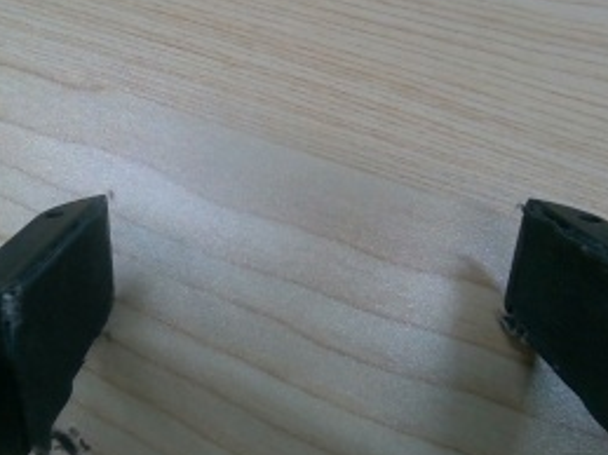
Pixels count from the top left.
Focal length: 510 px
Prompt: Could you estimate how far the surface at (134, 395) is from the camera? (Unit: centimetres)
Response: Approximately 9.3 centimetres.

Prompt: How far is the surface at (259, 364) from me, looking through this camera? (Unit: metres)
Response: Around 0.098 metres.

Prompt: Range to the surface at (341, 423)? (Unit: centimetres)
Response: Close to 9.4 centimetres.

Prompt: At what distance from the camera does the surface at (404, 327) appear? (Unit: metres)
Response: Somewhere near 0.103 metres.

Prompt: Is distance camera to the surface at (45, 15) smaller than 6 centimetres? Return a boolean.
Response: false

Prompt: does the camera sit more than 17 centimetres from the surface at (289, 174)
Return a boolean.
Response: false

